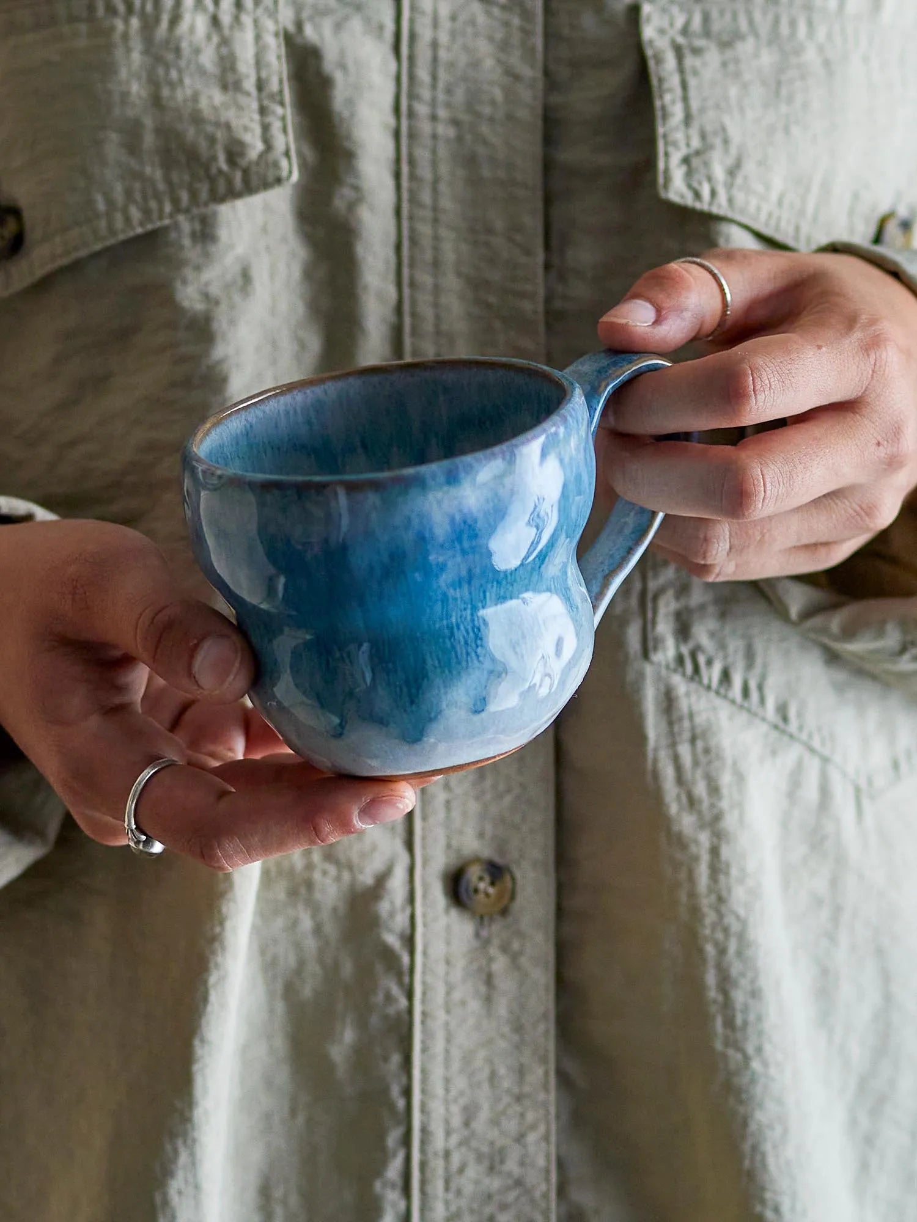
To fit around the blue ceramic mug at column 414, row 553, the fingers should spread 10.5 cm.
From the blue ceramic mug at column 414, row 553 to the silver ring at column 131, row 811 it is 11.3 cm.
Measured end to end, the mug handle at column 622, row 514 is approximately 6.4 cm.
